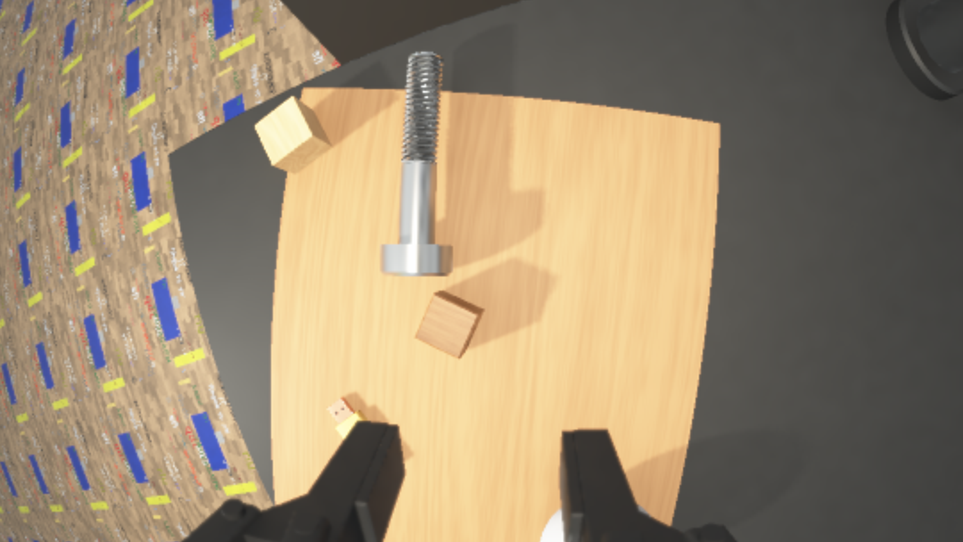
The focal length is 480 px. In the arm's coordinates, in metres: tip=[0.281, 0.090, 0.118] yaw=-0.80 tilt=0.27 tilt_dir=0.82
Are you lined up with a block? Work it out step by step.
Block: at (448, 323)
Spot straight below the gripper: (510, 344)
Offset right in the picture ≈ -0.031 m
Offset up in the picture ≈ 0.014 m
Picture right, in the arm's axes = (cos(yaw), sin(yaw)) = (cos(-0.80), sin(-0.80)) = (0.697, -0.717)
Picture up, in the arm's axes = (-sin(yaw), cos(yaw)) = (0.717, 0.697)
Move = offset right * picture right + offset up * picture up = -0.031 * (0.697, -0.717) + 0.014 * (0.717, 0.697) = (-0.012, 0.032) m
New position = tip + move = (0.281, 0.090) + (-0.012, 0.032) = (0.269, 0.122) m
Length of the move = sqrt((-0.012)^2 + 0.032^2) = 0.034 m
Lined up (within 0.02 m)? 0.034 >= 0.02, so no
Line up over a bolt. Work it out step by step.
Bolt: at (419, 177)
Spot straight below the gripper: (510, 344)
Offset right in the picture ≈ -0.047 m
Offset up in the picture ≈ 0.087 m
Picture right, in the arm's axes = (cos(yaw), sin(yaw)) = (cos(-0.80), sin(-0.80)) = (0.697, -0.717)
Picture up, in the arm's axes = (-sin(yaw), cos(yaw)) = (0.717, 0.697)
Move = offset right * picture right + offset up * picture up = -0.047 * (0.697, -0.717) + 0.087 * (0.717, 0.697) = (0.030, 0.094) m
New position = tip + move = (0.281, 0.090) + (0.030, 0.094) = (0.311, 0.184) m
Length of the move = sqrt(0.030^2 + 0.094^2) = 0.099 m
Lined up before moving (within 0.02 m)? 0.099 >= 0.02, so no
